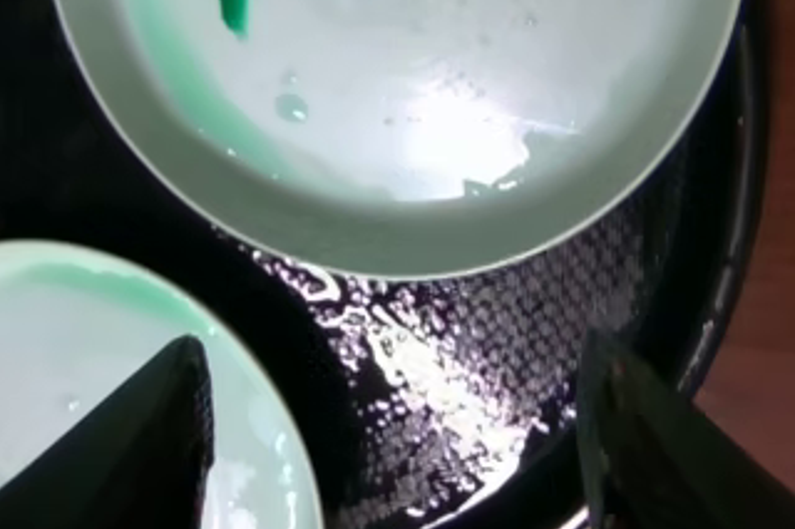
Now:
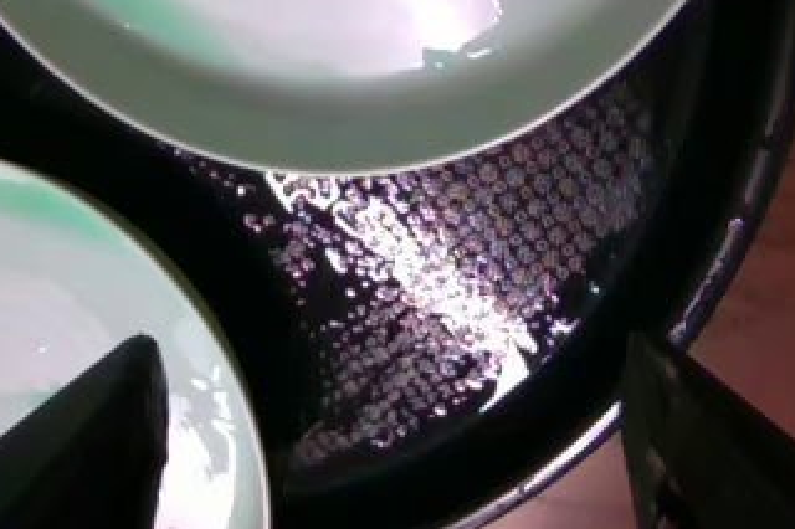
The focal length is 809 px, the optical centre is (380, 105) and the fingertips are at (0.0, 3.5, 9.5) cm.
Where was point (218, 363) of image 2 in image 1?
[283, 433]
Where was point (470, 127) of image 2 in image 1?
[500, 242]
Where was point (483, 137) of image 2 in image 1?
[511, 251]
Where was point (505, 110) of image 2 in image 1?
[530, 229]
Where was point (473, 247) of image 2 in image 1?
[499, 340]
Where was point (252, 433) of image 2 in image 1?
[313, 493]
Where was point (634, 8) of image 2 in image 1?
[633, 153]
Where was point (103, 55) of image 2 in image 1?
[207, 175]
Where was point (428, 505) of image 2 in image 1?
out of view
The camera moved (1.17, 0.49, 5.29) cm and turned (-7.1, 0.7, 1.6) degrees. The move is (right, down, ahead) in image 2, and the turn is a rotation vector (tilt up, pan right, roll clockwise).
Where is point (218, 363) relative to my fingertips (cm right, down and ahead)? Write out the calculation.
Same point in image 1: (283, 433)
Lens distortion: small
Without the rotation = (283, 433) rotated by (7.1, -0.7, -1.6) degrees = (285, 324)
Parallax in x = 285 - 218 = 67 px
Pixels from centre = 285 - 380 = -95 px
Depth = (focal length * move right - pixels from centre * move ahead) / parallax = (809 * 1.17 - (-95) * 5.29) / 67 = (946.53 - (-502.55)) / 67 = 1449.08 / 67 = 21.6 cm
Right of the camera = (x - centre x) * depth / focal length = (218 - 380) * 21.6 / 809 = -4.3 cm
Down from the camera = (y - centre y) * depth / focal length = (363 - 105) * 21.6 / 809 = 6.9 cm
Offset = (right, down, depth) - fingertips = (-4.3, 6.9, 21.6) - (0.0, 3.5, 9.5) = (-4.3, 3.4, 12.1) cm
Between the fingers? no
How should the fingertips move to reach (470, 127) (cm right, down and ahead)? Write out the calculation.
Same point in image 1: (500, 242)
Lens distortion: small
Without the rotation = (500, 242) rotated by (7.1, -0.7, -1.6) degrees = (491, 137)
Parallax in x = 491 - 470 = 21 px
Pixels from centre = 491 - 380 = 111 px
Depth = (focal length * move right - pixels from centre * move ahead) / parallax = (809 * 1.17 - 111 * 5.29) / 21 = (946.53 - 587.19) / 21 = 359.34 / 21 = 17.1 cm
Right of the camera = (x - centre x) * depth / focal length = (470 - 380) * 17.1 / 809 = 1.9 cm
Down from the camera = (y - centre y) * depth / focal length = (127 - 105) * 17.1 / 809 = 0.5 cm
Offset = (right, down, depth) - fingertips = (1.9, 0.5, 17.1) - (0.0, 3.5, 9.5) = (1.9, -3.0, 7.6) cm
Between the fingers? no
